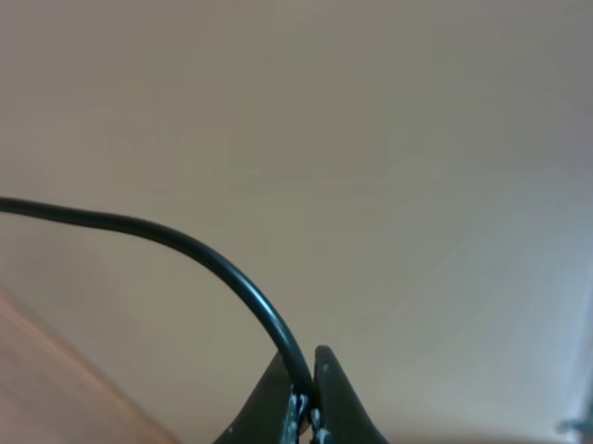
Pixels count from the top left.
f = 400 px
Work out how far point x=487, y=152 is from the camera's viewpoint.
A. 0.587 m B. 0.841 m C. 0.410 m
C
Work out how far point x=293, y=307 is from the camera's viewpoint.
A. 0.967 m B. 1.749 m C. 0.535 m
C
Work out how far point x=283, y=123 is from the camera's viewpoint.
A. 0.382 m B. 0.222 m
A
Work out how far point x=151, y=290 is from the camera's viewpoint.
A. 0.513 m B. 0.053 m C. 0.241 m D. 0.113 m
A
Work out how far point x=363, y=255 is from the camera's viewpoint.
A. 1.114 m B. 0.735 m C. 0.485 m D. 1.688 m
C
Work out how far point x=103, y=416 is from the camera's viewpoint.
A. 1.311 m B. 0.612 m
B
